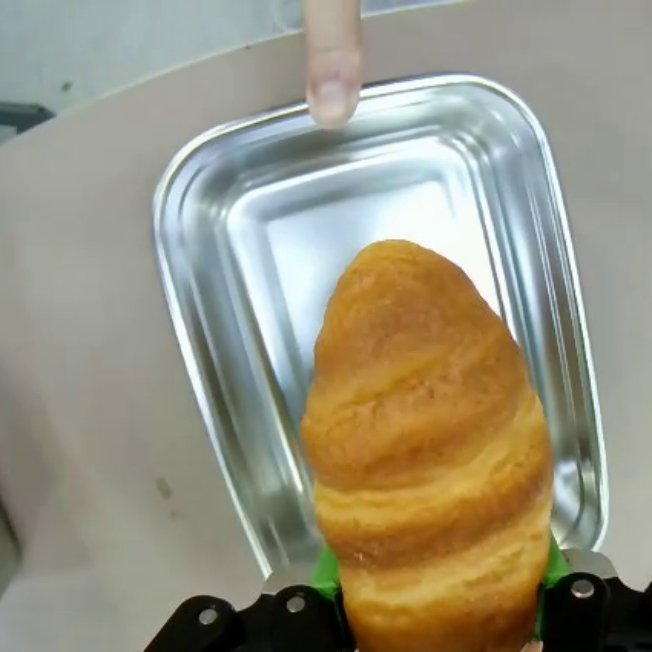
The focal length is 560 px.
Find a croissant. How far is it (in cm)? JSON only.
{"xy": [425, 437], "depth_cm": 9.9}
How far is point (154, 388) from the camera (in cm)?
22.2
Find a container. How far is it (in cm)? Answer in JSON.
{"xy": [269, 203], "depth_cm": 20.6}
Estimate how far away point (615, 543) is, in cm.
26.3
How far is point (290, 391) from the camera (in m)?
0.23
